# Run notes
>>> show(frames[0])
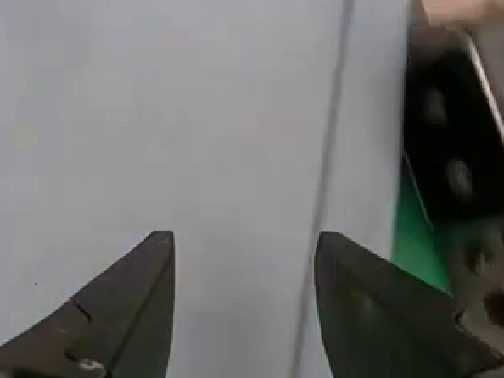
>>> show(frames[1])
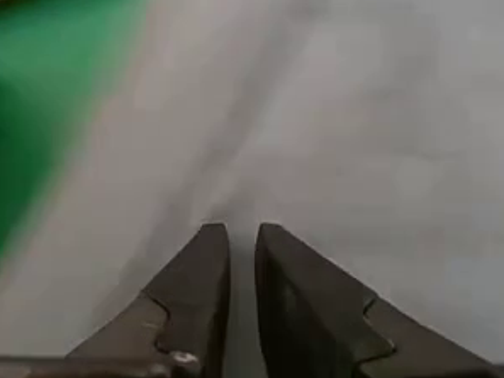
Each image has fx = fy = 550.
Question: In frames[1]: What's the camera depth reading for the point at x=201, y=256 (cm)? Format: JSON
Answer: {"answer_cm": 9.0}

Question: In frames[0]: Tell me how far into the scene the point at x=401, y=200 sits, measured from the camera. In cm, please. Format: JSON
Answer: {"answer_cm": 16.3}

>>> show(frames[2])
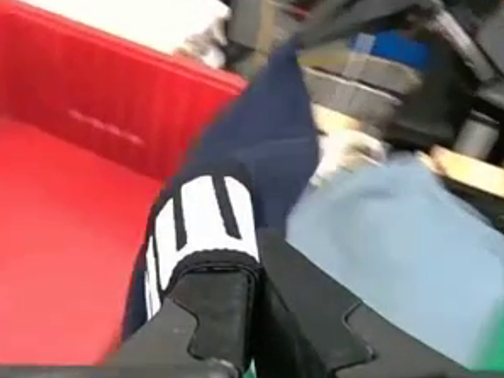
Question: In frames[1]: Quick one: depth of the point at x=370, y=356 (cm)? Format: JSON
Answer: {"answer_cm": 6.3}

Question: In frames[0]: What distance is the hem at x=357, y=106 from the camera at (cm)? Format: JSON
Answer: {"answer_cm": 15.8}

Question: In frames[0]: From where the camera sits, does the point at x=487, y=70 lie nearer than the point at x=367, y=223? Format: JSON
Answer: {"answer": true}

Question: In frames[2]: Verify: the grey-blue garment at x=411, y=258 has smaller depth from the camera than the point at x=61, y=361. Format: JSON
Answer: {"answer": false}

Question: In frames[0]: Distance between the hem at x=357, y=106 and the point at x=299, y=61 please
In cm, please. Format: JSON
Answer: {"answer_cm": 2.1}

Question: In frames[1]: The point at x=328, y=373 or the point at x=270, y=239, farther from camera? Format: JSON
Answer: {"answer": "point at x=270, y=239"}

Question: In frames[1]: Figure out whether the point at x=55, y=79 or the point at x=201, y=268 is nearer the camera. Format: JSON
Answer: {"answer": "point at x=201, y=268"}

